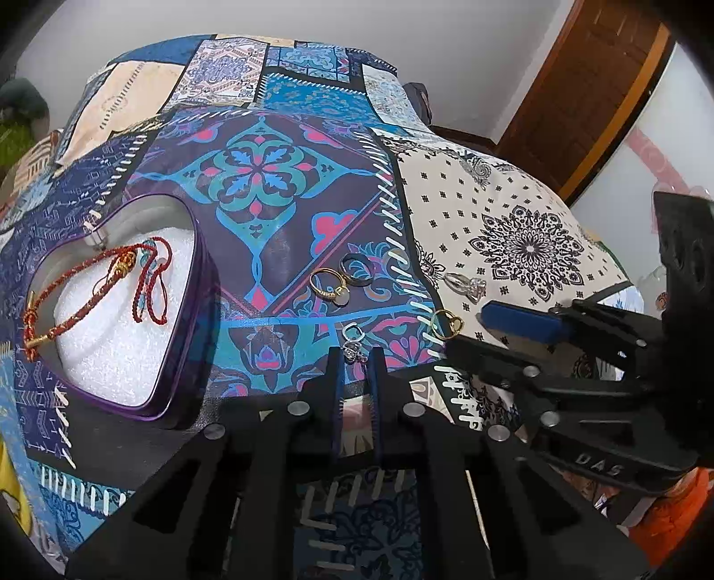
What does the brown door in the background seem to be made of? Wood
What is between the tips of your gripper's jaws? A small silver ring-like piece of jewelry
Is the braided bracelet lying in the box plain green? No, it's mostly red and gold
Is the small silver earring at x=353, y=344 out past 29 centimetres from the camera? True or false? false
